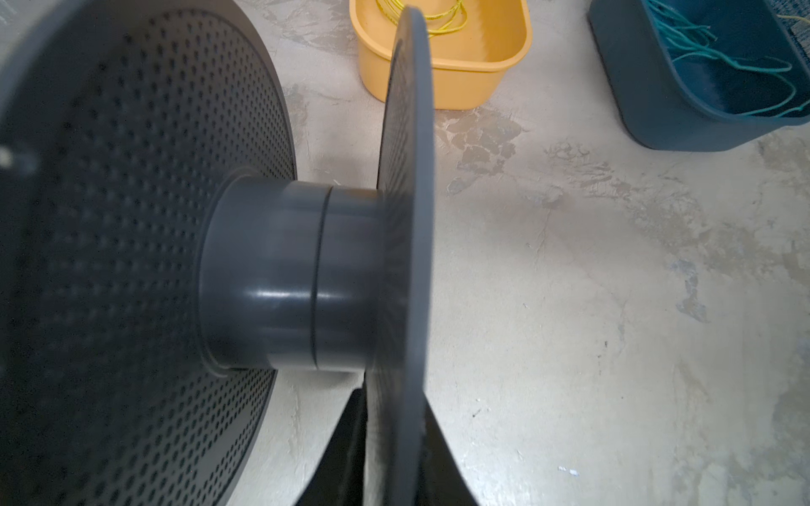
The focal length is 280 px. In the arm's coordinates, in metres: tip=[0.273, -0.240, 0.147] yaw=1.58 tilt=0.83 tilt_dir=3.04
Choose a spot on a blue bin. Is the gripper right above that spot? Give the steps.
Blue bin: pixel (679, 100)
Going straight down, the gripper lands at: (364, 380)
Error right in the image ≈ 0.284 m
Error up in the image ≈ 0.223 m
Image right, in the arm's axes = (cos(yaw), sin(yaw)) = (cos(1.58), sin(1.58)) = (-0.009, 1.000)
Image up, in the arm's axes = (-sin(yaw), cos(yaw)) = (-1.000, -0.009)
Move = error right * image right + error up * image up = 0.284 * (-0.009, 1.000) + 0.223 * (-1.000, -0.009) = (-0.226, 0.282) m
Goal = tip + move = (0.273, -0.240) + (-0.226, 0.282) = (0.047, 0.042) m
Length of the move = sqrt((-0.226)^2 + 0.282^2) = 0.361 m
Lined up (within 0.02 m)? 0.361 >= 0.02, so no
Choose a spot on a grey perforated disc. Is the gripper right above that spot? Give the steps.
Grey perforated disc: pixel (141, 100)
Going straight down, the gripper lands at: (364, 380)
Error right in the image ≈ -0.064 m
Error up in the image ≈ 0.069 m
Image right, in the arm's axes = (cos(yaw), sin(yaw)) = (cos(1.58), sin(1.58)) = (-0.009, 1.000)
Image up, in the arm's axes = (-sin(yaw), cos(yaw)) = (-1.000, -0.009)
Move = error right * image right + error up * image up = -0.064 * (-0.009, 1.000) + 0.069 * (-1.000, -0.009) = (-0.068, -0.065) m
Goal = tip + move = (0.273, -0.240) + (-0.068, -0.065) = (0.205, -0.305) m
Length of the move = sqrt((-0.068)^2 + (-0.065)^2) = 0.094 m
Lined up (within 0.02 m)? 0.094 >= 0.02, so no
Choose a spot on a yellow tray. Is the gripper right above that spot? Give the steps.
Yellow tray: pixel (473, 53)
Going straight down, the gripper lands at: (364, 380)
Error right in the image ≈ 0.117 m
Error up in the image ≈ 0.321 m
Image right, in the arm's axes = (cos(yaw), sin(yaw)) = (cos(1.58), sin(1.58)) = (-0.009, 1.000)
Image up, in the arm's axes = (-sin(yaw), cos(yaw)) = (-1.000, -0.009)
Move = error right * image right + error up * image up = 0.117 * (-0.009, 1.000) + 0.321 * (-1.000, -0.009) = (-0.322, 0.114) m
Goal = tip + move = (0.273, -0.240) + (-0.322, 0.114) = (-0.049, -0.126) m
Length of the move = sqrt((-0.322)^2 + 0.114^2) = 0.342 m
Lined up (within 0.02 m)? 0.342 >= 0.02, so no
